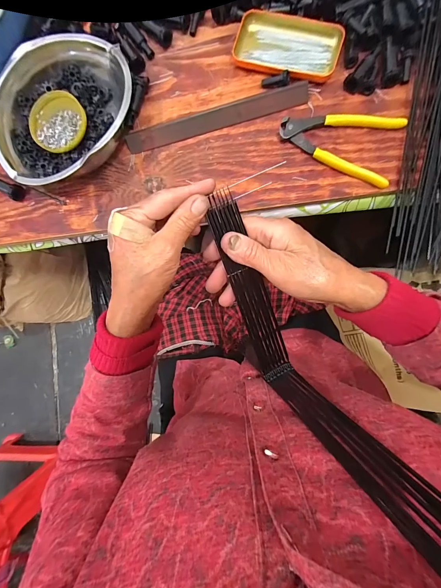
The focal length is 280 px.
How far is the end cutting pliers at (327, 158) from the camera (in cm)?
38.8
